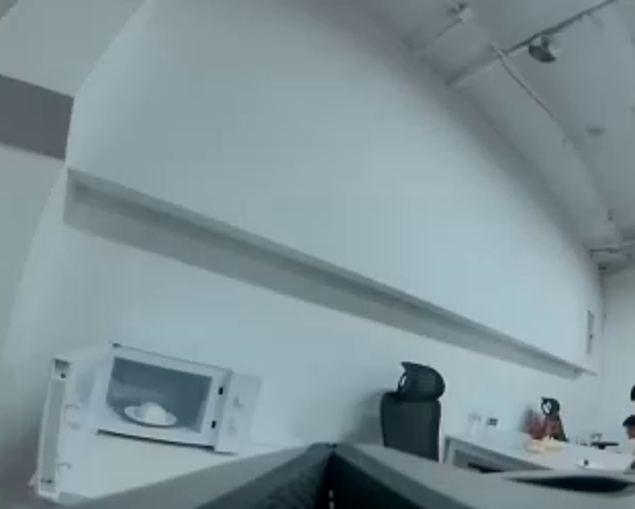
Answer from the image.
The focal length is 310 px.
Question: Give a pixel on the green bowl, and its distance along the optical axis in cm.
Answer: This image doesn't seem to have a green bowl in it.

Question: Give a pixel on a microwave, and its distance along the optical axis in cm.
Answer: column 160, row 393, 80 cm

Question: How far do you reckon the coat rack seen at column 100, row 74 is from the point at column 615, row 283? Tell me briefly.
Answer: I can't spot any coat rack.

